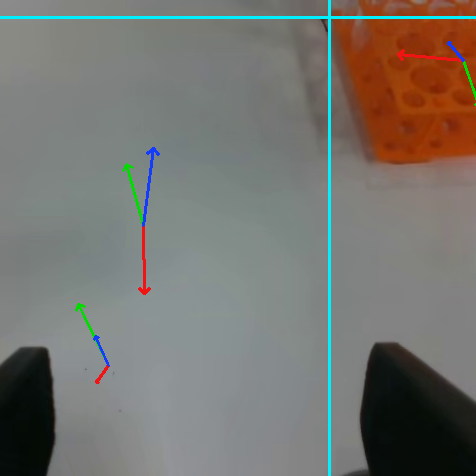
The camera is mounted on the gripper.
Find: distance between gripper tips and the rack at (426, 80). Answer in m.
0.370m

